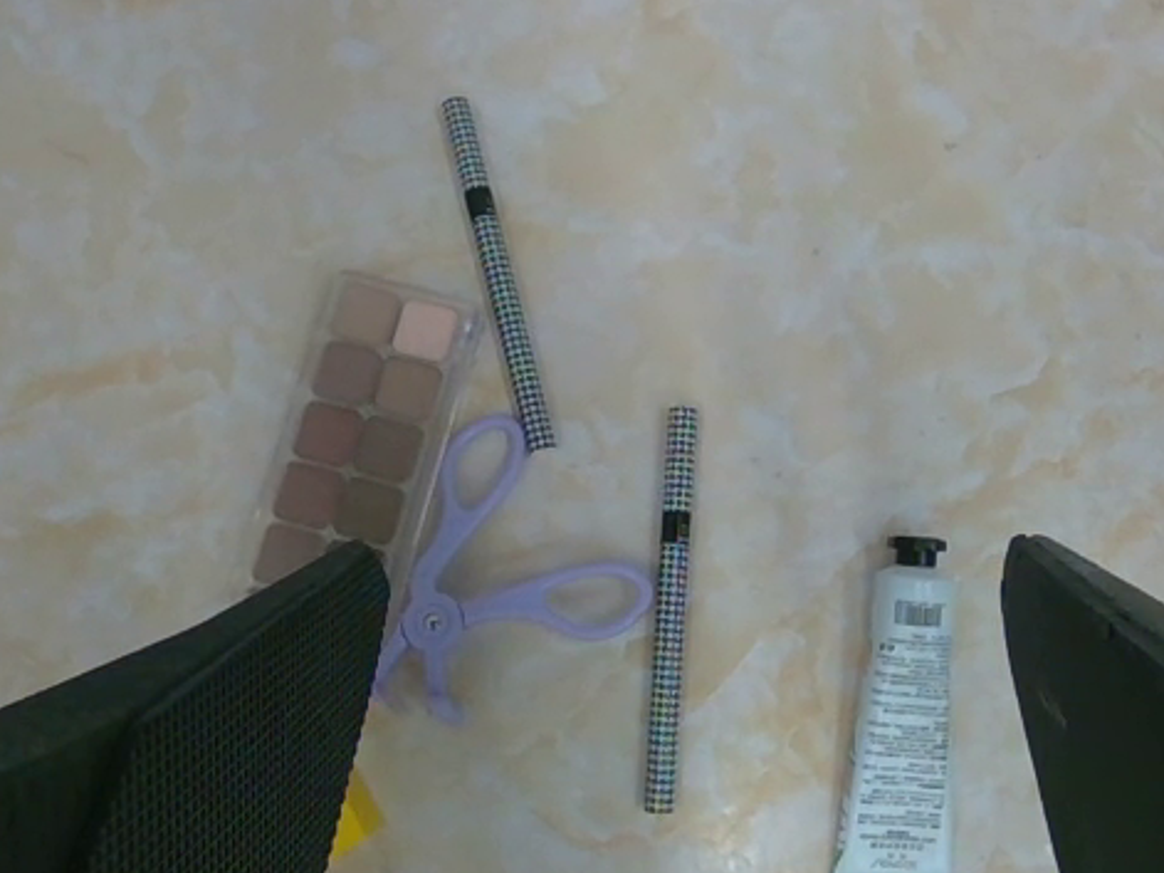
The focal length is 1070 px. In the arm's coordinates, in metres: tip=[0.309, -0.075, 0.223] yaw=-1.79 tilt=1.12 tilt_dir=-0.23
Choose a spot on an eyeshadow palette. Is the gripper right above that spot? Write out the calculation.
Eyeshadow palette: at (394, 340)
Spot straight below the gripper: (678, 639)
Error right in the image ≈ -0.097 m
Error up in the image ≈ 0.099 m
Image right, in the arm's axes = (cos(yaw), sin(yaw)) = (cos(-1.79), sin(-1.79)) = (-0.217, -0.976)
Image up, in the arm's axes = (-sin(yaw), cos(yaw)) = (0.976, -0.217)
Move = error right · image right + error up · image up = -0.097 · (-0.217, -0.976) + 0.099 · (0.976, -0.217) = (0.118, 0.073) m
New position = tip + move = (0.309, -0.075) + (0.118, 0.073) = (0.427, -0.002) m
Length of the move = √(0.118² + 0.073²) = 0.139 m
Lined up (within 0.02 m)? 0.139 ≥ 0.02, so no
